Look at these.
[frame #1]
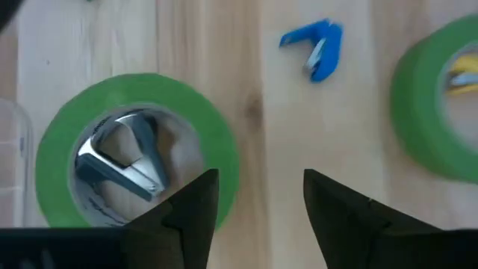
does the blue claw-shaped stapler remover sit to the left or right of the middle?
right
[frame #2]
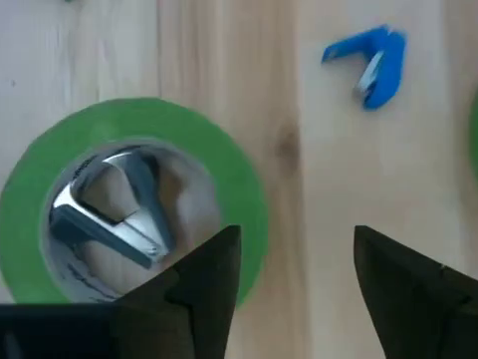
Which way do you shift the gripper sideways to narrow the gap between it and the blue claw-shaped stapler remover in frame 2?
right
